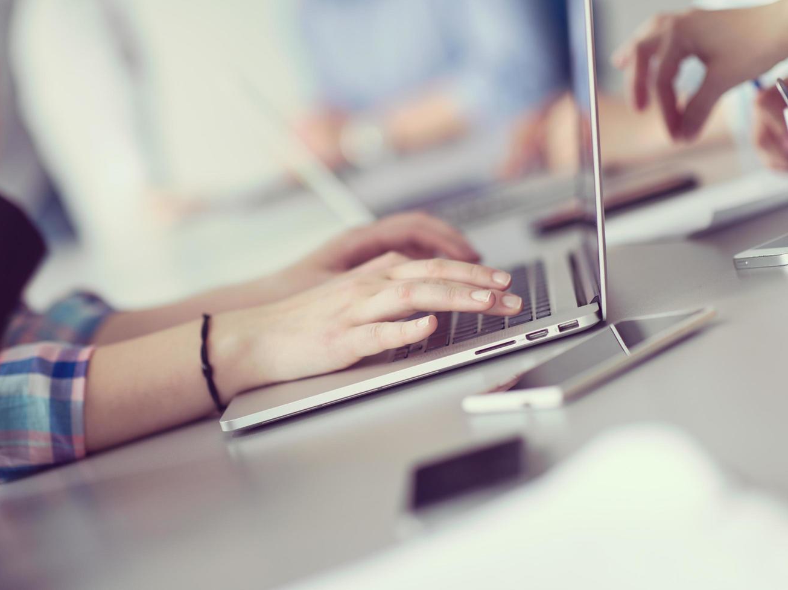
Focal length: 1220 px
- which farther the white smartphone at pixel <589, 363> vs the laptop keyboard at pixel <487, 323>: laptop keyboard
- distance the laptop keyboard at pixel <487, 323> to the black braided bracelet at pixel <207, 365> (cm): 16.4
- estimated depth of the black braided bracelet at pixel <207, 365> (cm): 70.8
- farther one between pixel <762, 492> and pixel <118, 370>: pixel <118, 370>
